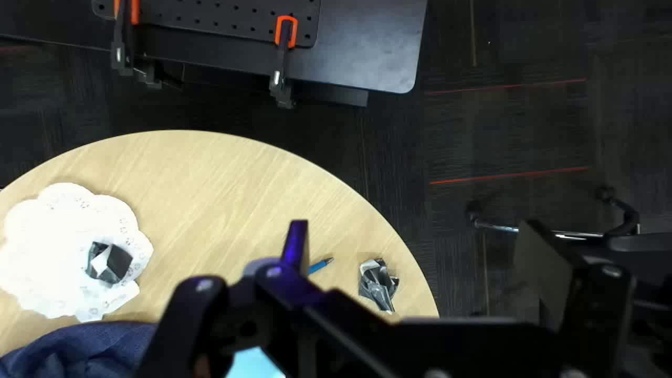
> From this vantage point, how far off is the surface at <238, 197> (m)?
0.635 meters
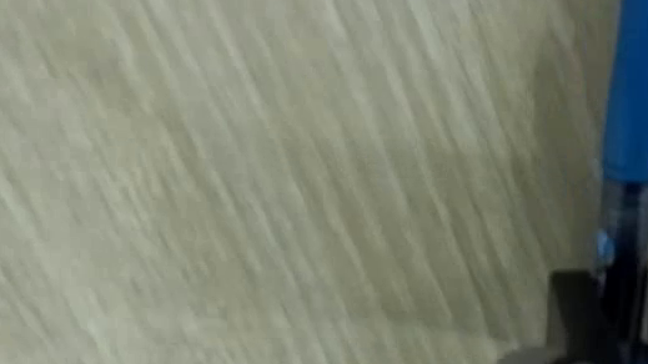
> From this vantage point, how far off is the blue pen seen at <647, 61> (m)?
0.141 meters
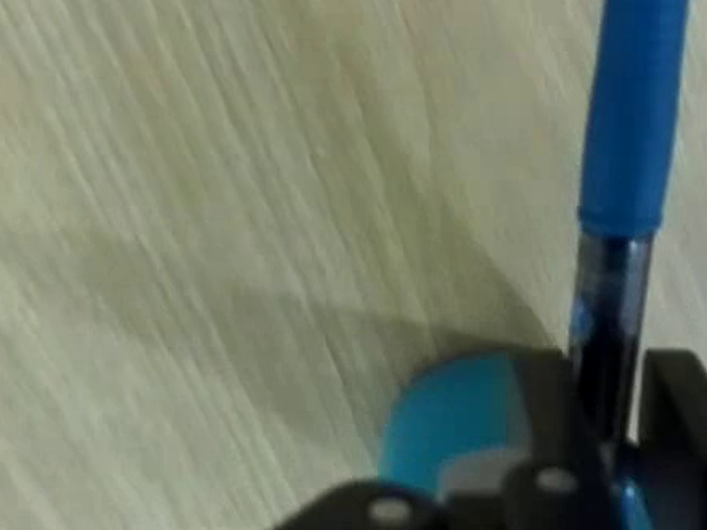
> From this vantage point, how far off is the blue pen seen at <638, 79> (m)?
0.146 meters
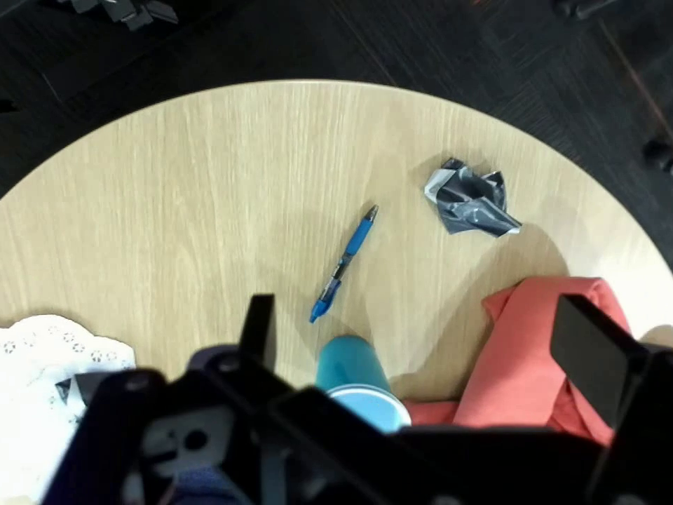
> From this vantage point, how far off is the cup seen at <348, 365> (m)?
0.467 meters
